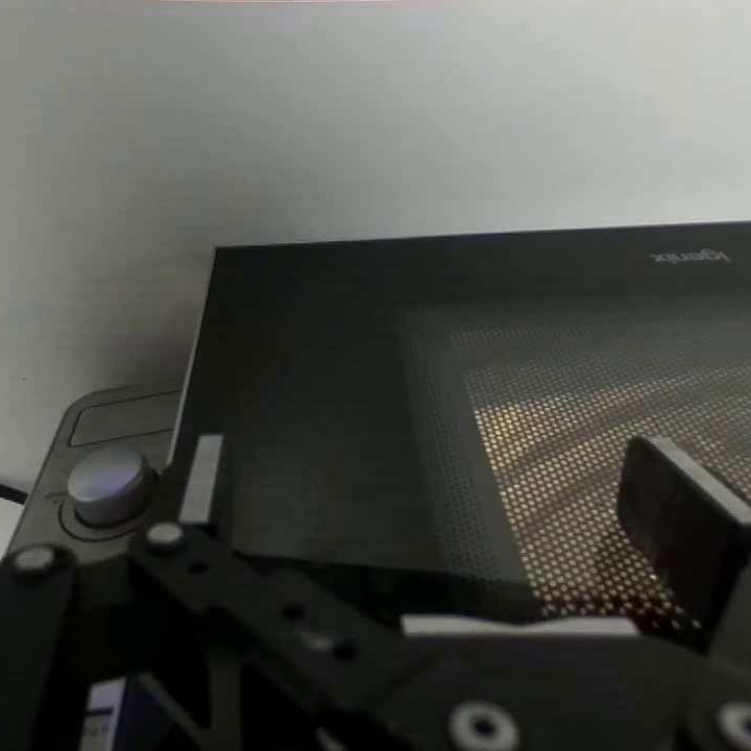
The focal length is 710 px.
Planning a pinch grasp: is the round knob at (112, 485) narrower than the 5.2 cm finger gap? yes
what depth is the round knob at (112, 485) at 25.8 cm
